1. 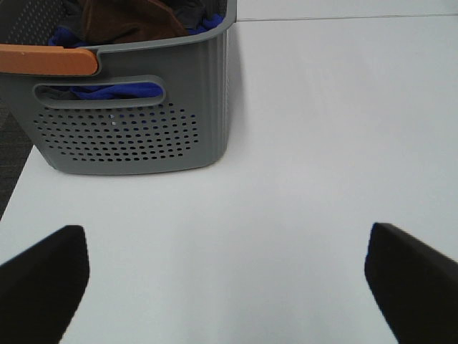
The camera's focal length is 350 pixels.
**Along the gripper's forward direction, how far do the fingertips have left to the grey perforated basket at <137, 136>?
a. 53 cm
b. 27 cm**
b. 27 cm

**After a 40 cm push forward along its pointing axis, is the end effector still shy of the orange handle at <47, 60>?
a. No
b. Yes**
a. No

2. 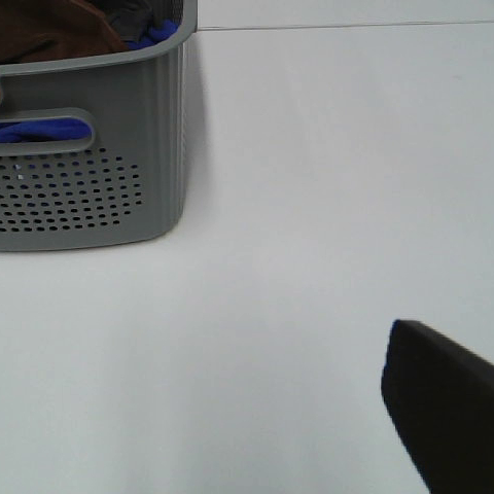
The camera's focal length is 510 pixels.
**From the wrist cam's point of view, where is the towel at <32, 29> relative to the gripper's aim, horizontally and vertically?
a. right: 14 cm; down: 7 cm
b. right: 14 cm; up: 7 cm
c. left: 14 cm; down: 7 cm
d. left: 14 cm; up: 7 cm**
d. left: 14 cm; up: 7 cm

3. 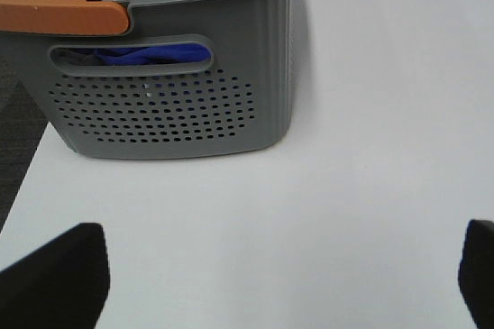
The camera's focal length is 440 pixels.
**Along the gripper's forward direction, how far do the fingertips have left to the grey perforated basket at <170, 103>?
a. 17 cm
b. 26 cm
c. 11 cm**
b. 26 cm

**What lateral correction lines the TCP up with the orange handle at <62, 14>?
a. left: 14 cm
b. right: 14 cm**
a. left: 14 cm

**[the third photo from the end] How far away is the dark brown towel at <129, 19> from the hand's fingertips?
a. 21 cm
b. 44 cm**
b. 44 cm

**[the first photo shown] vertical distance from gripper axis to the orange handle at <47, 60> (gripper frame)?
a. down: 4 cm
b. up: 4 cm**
b. up: 4 cm

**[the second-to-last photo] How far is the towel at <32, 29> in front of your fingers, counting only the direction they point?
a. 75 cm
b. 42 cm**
b. 42 cm

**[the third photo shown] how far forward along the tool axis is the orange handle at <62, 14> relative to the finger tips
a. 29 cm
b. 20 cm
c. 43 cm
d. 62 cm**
b. 20 cm

